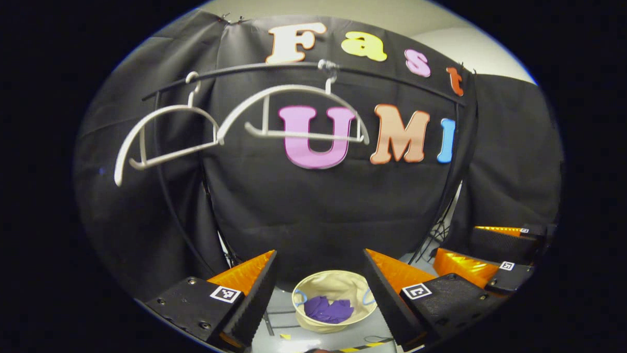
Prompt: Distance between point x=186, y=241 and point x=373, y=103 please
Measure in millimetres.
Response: 970 millimetres.

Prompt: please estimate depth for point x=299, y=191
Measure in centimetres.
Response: 68 centimetres.

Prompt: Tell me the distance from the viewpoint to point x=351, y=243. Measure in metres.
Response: 0.79 metres.

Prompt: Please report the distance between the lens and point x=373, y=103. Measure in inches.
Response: 23 inches.

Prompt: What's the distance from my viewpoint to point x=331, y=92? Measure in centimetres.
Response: 58 centimetres.

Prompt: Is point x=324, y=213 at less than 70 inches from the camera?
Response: Yes.

